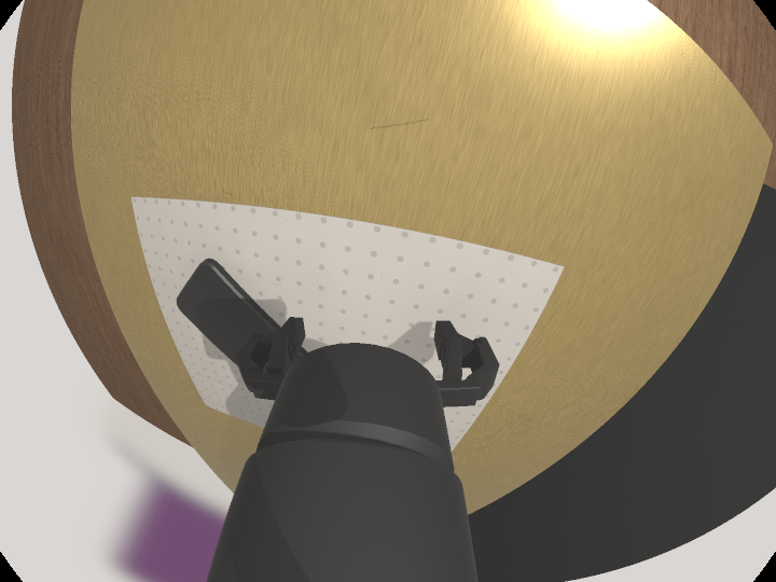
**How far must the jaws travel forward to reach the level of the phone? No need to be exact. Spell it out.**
twenty-six millimetres

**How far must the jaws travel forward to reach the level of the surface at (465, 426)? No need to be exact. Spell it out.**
twenty-six millimetres

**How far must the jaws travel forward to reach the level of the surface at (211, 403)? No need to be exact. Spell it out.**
seventy-one millimetres

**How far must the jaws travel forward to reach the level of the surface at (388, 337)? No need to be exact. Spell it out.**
twenty-one millimetres

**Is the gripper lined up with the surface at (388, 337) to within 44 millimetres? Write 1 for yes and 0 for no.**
1

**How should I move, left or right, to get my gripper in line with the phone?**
left

